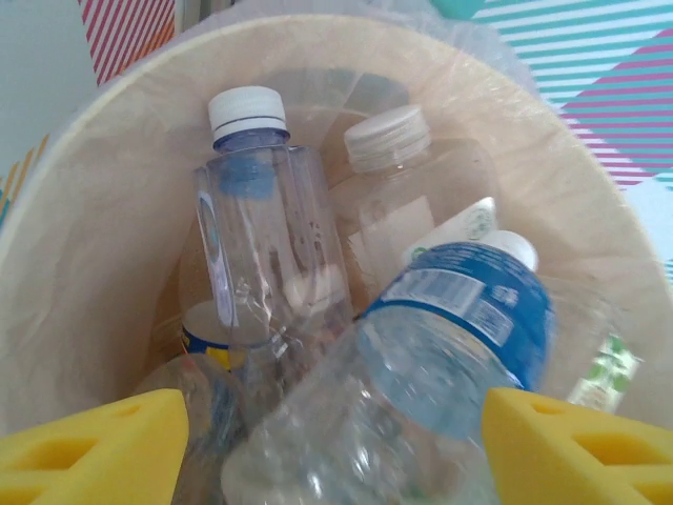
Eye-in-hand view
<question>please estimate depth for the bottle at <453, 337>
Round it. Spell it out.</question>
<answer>Thirteen centimetres</answer>
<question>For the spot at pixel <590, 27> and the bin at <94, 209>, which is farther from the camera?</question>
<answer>The spot at pixel <590, 27></answer>
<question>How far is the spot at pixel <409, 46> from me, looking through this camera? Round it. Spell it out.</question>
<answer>Eighteen centimetres</answer>
